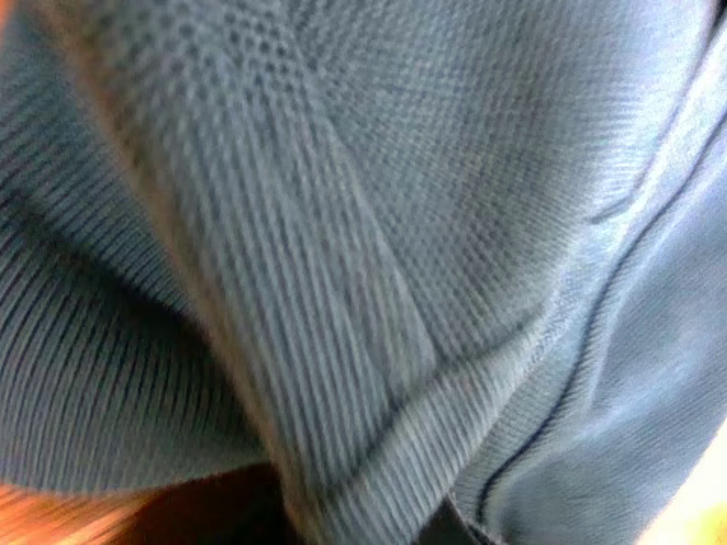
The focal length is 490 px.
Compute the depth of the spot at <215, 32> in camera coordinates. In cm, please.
7.2 centimetres
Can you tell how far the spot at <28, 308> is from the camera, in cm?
7.4 centimetres
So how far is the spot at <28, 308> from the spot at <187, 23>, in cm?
4.8 centimetres
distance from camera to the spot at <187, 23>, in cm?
7.0 centimetres
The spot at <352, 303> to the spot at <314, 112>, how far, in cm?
3.2 centimetres
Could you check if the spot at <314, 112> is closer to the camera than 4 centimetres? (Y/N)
N
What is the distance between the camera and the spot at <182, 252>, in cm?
7.7 centimetres
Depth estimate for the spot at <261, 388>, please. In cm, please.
7.7 centimetres
